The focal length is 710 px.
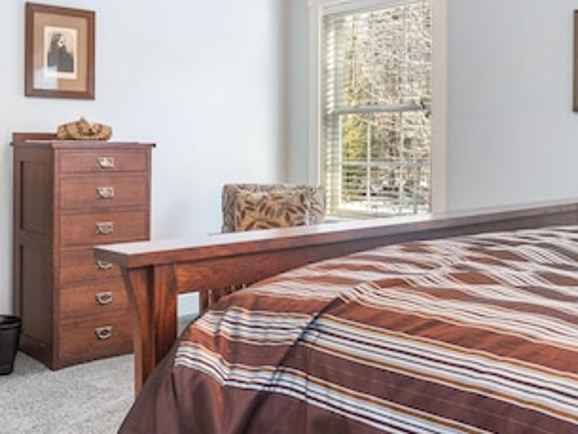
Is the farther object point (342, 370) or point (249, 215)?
point (249, 215)

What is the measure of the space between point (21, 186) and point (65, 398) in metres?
1.17

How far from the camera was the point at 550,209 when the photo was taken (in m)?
2.68

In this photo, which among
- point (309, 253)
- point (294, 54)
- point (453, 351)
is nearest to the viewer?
point (453, 351)

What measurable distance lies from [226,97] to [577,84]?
2.03 meters

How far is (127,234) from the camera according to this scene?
3.59 meters

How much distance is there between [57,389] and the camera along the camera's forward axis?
306 cm

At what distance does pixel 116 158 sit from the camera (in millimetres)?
3497

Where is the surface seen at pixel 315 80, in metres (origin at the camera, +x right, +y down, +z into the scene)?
(0.17, -0.94, 4.88)

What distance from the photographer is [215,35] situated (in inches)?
178

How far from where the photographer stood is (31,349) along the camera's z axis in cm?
351

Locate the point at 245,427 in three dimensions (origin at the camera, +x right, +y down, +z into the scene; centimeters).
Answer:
(-7, 33, 117)

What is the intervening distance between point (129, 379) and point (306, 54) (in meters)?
2.66

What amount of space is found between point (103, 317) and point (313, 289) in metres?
2.39

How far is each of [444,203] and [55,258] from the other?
7.38 ft

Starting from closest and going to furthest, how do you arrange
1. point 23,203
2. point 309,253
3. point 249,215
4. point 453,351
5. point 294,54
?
point 453,351 < point 309,253 < point 23,203 < point 249,215 < point 294,54

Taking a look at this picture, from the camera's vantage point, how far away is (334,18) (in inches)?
188

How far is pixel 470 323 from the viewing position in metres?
1.17

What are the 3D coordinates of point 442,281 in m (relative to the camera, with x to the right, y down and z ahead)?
(0.28, 0.12, 1.43)

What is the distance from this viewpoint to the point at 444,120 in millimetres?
4248

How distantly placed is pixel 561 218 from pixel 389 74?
77.4 inches

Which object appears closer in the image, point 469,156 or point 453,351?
point 453,351
